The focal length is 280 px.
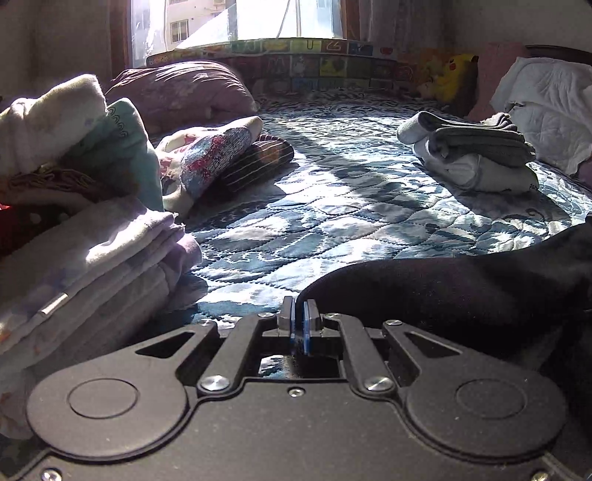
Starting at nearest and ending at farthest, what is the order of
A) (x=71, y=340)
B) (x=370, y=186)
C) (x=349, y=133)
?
1. (x=71, y=340)
2. (x=370, y=186)
3. (x=349, y=133)

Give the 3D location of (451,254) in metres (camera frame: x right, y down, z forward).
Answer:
(0.158, 0.016, 0.253)

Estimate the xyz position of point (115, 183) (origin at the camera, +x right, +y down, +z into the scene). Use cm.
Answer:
(-20.4, -6.2, 25.7)

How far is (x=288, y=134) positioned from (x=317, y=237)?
539 millimetres

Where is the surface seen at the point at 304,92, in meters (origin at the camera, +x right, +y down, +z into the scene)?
(0.043, -0.892, 1.517)

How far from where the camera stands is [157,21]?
107.4 centimetres

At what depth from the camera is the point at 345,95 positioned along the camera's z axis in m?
1.511

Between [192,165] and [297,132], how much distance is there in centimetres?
47.1

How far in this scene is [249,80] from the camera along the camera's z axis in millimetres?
1427

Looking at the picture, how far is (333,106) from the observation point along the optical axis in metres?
1.284

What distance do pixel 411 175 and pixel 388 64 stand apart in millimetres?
1492

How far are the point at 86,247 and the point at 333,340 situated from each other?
185 millimetres

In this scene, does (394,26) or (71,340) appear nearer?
(71,340)

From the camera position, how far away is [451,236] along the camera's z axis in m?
0.282

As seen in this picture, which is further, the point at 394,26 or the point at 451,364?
the point at 394,26

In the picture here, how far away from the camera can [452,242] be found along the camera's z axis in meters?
0.271

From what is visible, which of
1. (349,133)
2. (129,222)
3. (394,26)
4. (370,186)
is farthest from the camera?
(394,26)

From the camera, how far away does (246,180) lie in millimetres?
393

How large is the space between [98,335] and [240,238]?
17.3cm

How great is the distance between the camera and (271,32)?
1267 mm

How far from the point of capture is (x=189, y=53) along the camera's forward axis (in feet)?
4.033

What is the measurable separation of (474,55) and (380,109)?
0.818 m

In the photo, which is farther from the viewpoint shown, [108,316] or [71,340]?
[108,316]
